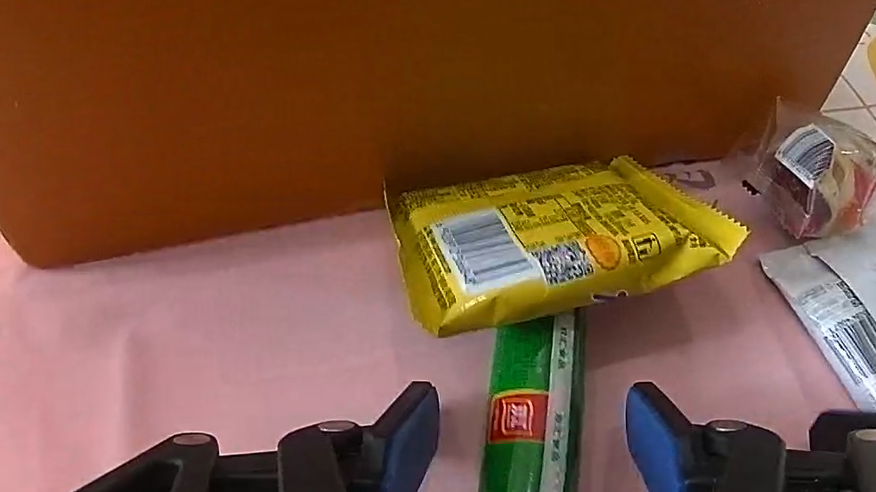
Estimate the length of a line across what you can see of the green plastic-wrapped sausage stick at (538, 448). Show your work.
Physical size ≈ 2.0 cm
Opposite edges: (485, 443), (571, 452)
Size in pixels = √((571 − 485)² + (452 − 443)²) = 86 px
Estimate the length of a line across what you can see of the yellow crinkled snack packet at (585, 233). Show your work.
Physical size ≈ 8.6 cm
Opposite edges: (399, 266), (720, 210)
Size in pixels = √((720 − 399)² + (266 − 210)²) = 326 px
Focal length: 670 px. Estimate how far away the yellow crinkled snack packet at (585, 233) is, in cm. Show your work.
Distance = focal length × physical size ÷ size in pixels = 670 × 8.6 ÷ 326 = 17.7 cm
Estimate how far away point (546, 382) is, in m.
0.155
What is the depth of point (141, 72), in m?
0.134
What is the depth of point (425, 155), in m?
0.192
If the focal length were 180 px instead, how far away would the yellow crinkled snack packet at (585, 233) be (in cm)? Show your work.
Distance = focal length × physical size ÷ size in pixels = 180 × 8.6 ÷ 326 = 4.7 cm
